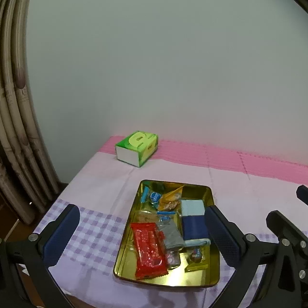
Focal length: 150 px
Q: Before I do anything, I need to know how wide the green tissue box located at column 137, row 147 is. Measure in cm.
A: Maybe 12.5 centimeters.
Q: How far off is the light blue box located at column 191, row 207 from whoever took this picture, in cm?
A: 30.2 centimeters or so.
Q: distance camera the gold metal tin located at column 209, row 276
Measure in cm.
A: Maybe 19.5 centimeters.
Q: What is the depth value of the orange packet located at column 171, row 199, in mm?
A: The orange packet located at column 171, row 199 sits about 320 millimeters away.
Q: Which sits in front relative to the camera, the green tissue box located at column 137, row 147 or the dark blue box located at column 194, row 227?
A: It looks like the dark blue box is nearer.
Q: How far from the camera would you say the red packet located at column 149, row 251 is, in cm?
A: 23.0 centimeters.
